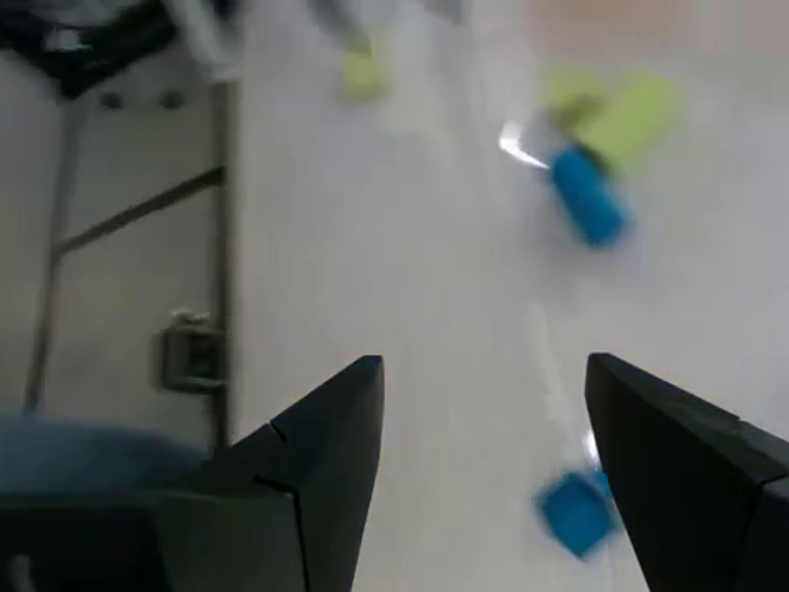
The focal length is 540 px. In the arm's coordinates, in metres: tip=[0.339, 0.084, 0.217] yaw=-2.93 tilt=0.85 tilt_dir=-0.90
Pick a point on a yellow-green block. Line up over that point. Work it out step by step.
Yellow-green block: at (623, 130)
Where the gripper would land: (646, 463)
Gap right in the picture ≈ 0.016 m, after correcting for the viewing angle (in raw pixels, the point is left of the landing spot)
Gap up in the picture ≈ 0.192 m
Picture right, in the arm's axes = (cos(yaw), sin(yaw)) = (cos(-2.93), sin(-2.93)) = (-0.978, -0.210)
Picture up, in the arm's axes = (-sin(yaw), cos(yaw)) = (0.210, -0.978)
Move = gap right × picture right + gap up × picture up = 0.016 × (-0.978, -0.210) + 0.192 × (0.210, -0.978) = (0.025, -0.191) m
Target = tip + move = (0.339, 0.084) + (0.025, -0.191) = (0.364, -0.107) m
Distance to move = √(0.025² + (-0.191)²) = 0.193 m
Lined up before moving (within 0.02 m)? 0.193 ≥ 0.02, so no
